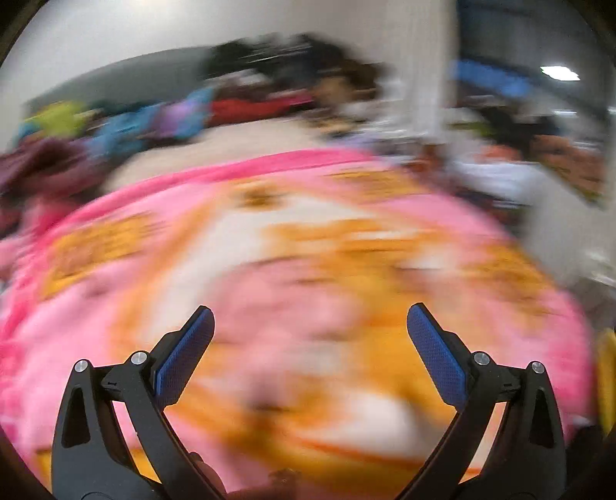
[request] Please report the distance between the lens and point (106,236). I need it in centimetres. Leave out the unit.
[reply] 28.2
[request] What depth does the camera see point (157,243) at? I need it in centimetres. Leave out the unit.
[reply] 28.5
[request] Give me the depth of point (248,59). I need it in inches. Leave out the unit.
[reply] 44.1
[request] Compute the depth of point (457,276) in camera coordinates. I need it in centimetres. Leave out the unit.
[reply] 27.2
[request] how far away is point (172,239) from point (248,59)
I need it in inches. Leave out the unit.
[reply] 56.6
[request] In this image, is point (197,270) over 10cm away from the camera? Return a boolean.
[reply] true
